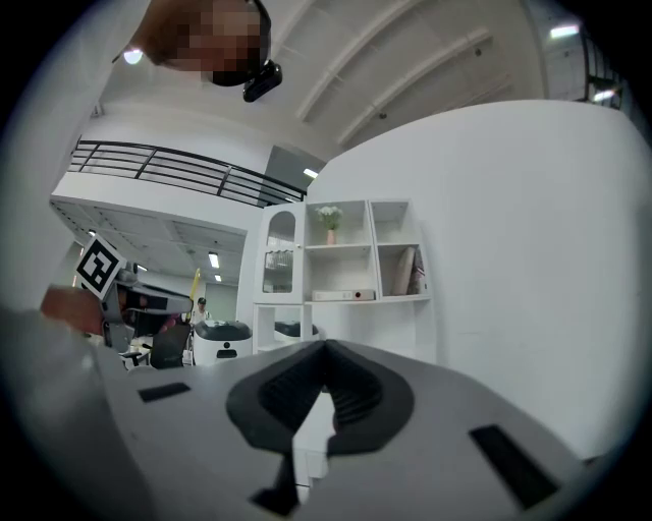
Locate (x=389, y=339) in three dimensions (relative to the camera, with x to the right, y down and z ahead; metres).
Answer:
(0.488, 0.610, 1.070)

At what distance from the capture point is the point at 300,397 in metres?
0.07

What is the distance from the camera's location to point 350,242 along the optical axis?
112.9 centimetres

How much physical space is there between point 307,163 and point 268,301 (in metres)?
4.17

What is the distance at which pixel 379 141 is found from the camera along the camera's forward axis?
5.170 feet

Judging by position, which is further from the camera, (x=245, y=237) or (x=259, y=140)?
(x=259, y=140)

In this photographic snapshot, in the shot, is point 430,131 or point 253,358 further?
point 430,131

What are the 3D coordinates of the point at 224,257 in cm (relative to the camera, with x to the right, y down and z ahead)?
(-249.4, -7.4, 335.5)

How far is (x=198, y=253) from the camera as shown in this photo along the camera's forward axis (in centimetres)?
299.3

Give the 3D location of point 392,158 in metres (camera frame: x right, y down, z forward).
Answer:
(0.681, -1.064, 1.344)

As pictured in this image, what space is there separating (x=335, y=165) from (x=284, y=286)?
232.8 centimetres

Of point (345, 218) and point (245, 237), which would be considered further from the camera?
point (245, 237)

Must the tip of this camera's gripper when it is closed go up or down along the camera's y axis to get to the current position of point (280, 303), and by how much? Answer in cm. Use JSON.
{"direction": "down", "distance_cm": 18.1}

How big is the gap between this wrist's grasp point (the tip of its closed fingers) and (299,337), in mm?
1513

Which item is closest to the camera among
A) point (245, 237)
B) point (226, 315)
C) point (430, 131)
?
point (430, 131)

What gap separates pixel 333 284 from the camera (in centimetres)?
105.2

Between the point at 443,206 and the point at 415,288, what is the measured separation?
2.061ft

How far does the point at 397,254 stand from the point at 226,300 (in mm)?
6102

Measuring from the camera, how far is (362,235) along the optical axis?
113.0 centimetres

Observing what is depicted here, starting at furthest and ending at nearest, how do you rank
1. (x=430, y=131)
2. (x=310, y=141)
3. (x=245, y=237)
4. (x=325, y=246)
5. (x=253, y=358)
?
(x=310, y=141) → (x=245, y=237) → (x=430, y=131) → (x=325, y=246) → (x=253, y=358)

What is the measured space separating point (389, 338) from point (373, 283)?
0.58m

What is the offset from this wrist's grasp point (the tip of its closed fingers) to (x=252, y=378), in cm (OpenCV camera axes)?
(-2.7, 0.1, -5.0)

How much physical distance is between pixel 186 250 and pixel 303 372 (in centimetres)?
421.1

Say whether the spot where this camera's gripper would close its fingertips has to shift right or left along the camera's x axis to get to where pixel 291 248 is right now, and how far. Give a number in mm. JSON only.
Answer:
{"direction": "left", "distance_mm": 197}

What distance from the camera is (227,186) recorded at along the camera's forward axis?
2.31 m

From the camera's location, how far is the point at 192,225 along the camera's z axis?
6.795 ft

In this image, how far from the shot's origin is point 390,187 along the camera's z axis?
130.1 cm
